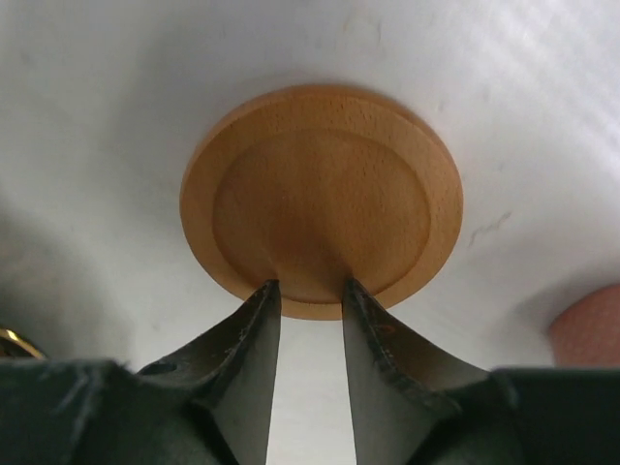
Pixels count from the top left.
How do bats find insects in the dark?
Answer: Most insect-eating bats use echolocation, making calls and listening for the echoes.
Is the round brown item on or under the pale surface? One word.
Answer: On
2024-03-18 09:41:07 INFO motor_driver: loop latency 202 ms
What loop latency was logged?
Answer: 202 ms
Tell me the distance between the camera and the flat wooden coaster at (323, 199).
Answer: 12.9 cm.
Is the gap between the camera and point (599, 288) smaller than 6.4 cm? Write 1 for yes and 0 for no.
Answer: 0
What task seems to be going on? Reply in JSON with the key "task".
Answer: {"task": "reaching for a round wooden plate with a gripper"}
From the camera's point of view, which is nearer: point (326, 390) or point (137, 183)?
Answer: Point (137, 183).
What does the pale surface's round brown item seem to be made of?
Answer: It seems to be made of wood.
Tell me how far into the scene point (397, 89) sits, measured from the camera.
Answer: 11.1 cm.
